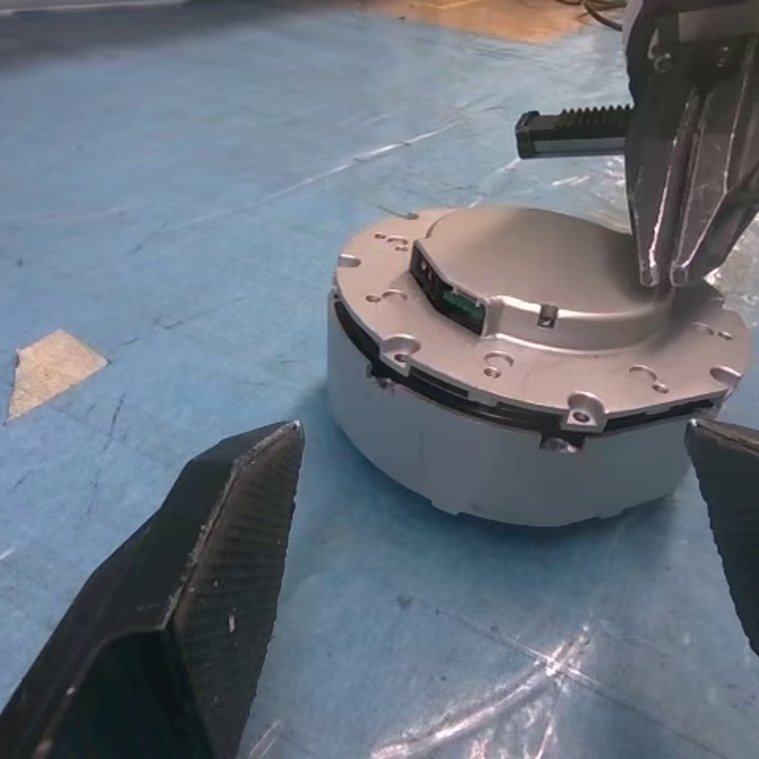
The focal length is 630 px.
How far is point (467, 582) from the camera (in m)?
0.129
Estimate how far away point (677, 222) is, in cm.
13.1
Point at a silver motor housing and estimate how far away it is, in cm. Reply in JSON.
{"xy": [513, 378], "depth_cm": 11.7}
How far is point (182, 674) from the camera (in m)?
0.061
